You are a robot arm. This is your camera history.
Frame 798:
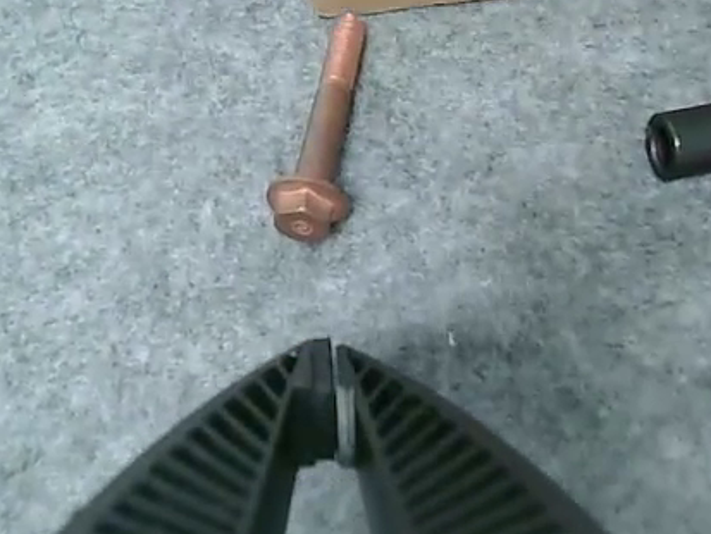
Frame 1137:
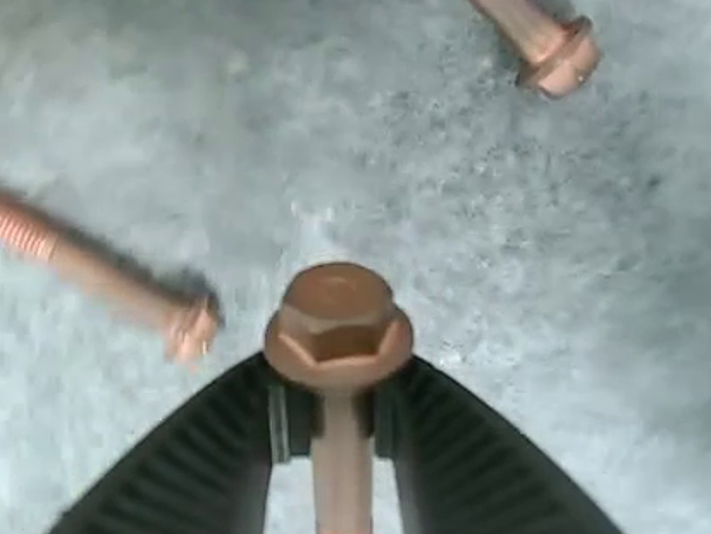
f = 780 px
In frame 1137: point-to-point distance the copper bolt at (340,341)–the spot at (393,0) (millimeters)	97
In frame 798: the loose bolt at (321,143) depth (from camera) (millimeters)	204
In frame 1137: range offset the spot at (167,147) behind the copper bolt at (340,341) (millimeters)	84
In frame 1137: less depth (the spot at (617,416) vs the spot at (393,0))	spot at (393,0)
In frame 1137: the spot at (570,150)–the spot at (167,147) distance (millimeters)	99
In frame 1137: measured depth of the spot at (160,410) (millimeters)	225
